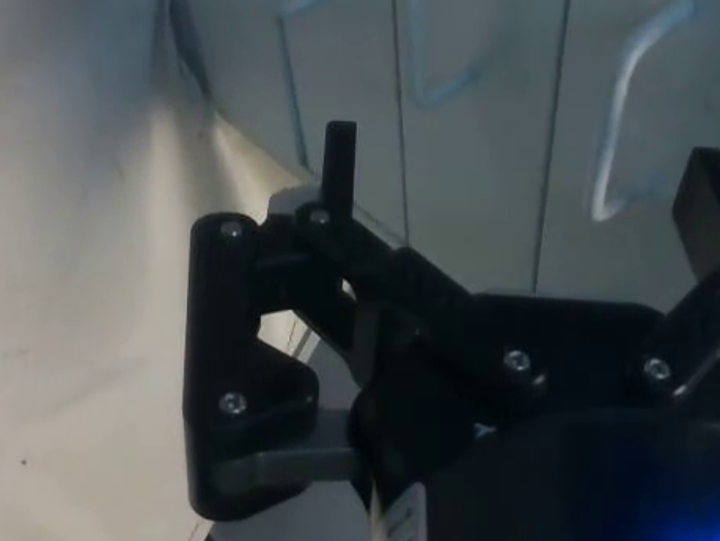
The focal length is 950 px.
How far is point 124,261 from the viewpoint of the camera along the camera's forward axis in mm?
573

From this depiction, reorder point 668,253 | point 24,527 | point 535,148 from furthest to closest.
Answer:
point 24,527 > point 535,148 > point 668,253

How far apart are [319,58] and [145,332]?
27.9 centimetres

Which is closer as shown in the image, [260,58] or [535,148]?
[535,148]

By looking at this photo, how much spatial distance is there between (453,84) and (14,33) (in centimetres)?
22.0

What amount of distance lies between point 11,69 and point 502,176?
24.2 cm

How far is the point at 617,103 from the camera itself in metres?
0.250

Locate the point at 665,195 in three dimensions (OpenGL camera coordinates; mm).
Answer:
(94, 23, -291)

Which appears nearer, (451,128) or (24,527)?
(451,128)

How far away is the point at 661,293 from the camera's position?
0.321 m

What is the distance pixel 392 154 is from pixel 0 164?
20.1cm

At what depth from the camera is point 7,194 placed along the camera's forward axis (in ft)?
1.620

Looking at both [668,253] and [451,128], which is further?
[451,128]

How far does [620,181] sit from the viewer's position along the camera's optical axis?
298 mm

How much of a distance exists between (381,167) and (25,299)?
0.770 ft

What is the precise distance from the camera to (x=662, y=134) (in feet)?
0.911

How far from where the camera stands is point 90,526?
71.7cm

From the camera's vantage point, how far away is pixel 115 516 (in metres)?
0.733

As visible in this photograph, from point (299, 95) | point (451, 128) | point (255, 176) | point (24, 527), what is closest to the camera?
point (451, 128)

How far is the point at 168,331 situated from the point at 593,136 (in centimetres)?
40.5

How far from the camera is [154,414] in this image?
2.267 ft

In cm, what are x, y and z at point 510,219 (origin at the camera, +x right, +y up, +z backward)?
(5.8, 2.0, -36.8)

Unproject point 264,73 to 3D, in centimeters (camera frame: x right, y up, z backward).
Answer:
(-4.6, 9.5, -46.5)
